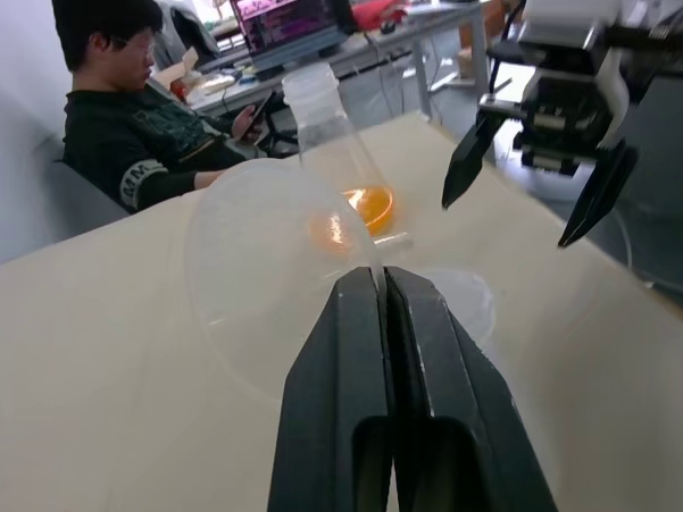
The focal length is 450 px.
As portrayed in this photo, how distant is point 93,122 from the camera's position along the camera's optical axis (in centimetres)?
88.9

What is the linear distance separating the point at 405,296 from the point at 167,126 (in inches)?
40.61

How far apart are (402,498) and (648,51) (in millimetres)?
258

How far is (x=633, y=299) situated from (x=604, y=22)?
16.9 cm

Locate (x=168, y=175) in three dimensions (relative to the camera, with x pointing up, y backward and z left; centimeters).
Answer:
(16.1, -88.6, 34.4)

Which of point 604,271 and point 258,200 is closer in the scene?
point 258,200

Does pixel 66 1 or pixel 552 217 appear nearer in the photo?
pixel 552 217

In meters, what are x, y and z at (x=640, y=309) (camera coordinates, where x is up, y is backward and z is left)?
(-0.034, -0.277, -0.187)

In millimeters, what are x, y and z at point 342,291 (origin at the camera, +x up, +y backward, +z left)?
(-6, -77, 0)

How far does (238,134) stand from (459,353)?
3.667 ft

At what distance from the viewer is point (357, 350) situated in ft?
0.210

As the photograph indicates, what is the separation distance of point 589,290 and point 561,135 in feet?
0.348

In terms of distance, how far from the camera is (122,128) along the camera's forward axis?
2.979ft

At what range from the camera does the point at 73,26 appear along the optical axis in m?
0.885

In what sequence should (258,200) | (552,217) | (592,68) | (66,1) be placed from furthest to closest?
1. (66,1)
2. (552,217)
3. (592,68)
4. (258,200)

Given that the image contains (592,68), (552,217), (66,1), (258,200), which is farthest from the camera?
(66,1)

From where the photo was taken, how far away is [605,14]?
217 mm

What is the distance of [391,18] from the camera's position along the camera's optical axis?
4.392 ft

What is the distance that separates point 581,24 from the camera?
220 millimetres

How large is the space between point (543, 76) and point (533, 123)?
0.091 feet

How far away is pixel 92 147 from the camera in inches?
34.48

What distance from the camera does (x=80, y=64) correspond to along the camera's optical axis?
0.932m

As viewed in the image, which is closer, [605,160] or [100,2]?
[605,160]
